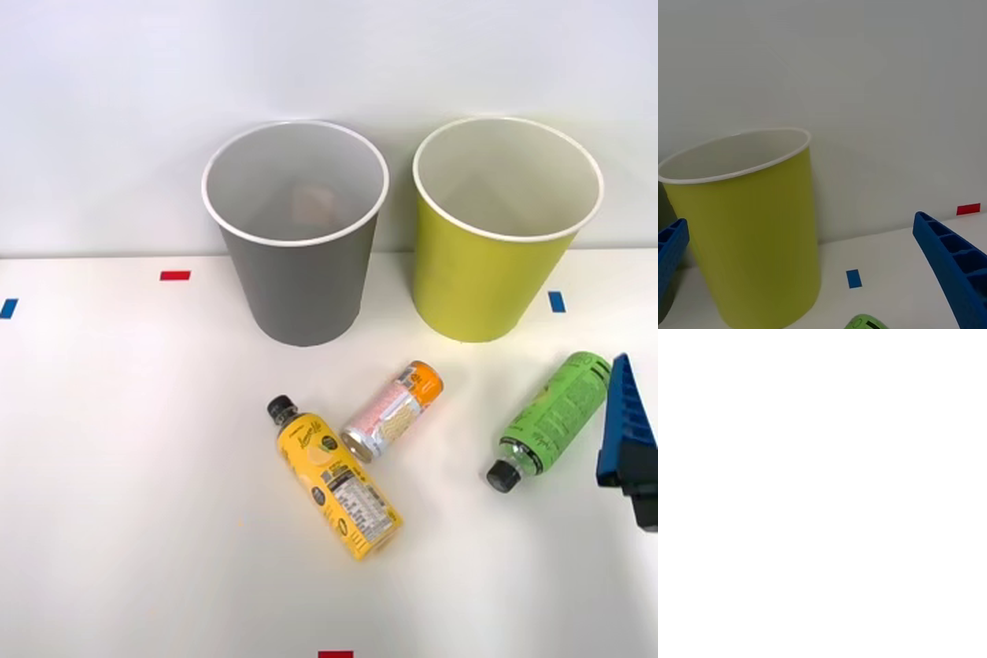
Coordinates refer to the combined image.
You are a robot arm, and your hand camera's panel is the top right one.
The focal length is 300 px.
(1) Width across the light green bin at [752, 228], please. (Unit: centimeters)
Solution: approx. 16.5 centimeters
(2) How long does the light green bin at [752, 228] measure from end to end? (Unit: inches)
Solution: approx. 11.1 inches
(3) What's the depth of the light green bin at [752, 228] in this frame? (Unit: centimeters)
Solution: approx. 33.8 centimeters
